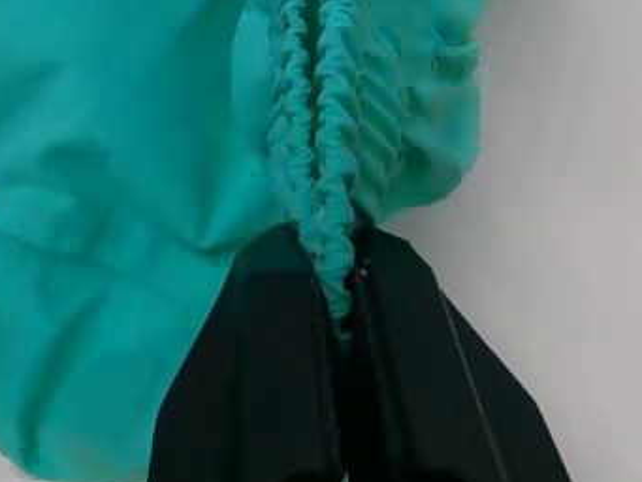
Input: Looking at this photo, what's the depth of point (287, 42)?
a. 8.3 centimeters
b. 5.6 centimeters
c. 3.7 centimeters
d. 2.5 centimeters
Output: a.
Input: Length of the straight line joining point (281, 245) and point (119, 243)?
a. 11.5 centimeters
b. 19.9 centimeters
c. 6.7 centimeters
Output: a.
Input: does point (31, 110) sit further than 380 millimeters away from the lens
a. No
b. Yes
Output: a.
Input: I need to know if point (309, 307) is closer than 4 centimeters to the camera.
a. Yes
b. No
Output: b.
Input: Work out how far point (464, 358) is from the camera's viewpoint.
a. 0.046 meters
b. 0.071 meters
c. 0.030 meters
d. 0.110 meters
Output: b.
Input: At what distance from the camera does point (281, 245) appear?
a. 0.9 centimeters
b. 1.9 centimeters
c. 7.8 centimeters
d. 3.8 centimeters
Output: c.
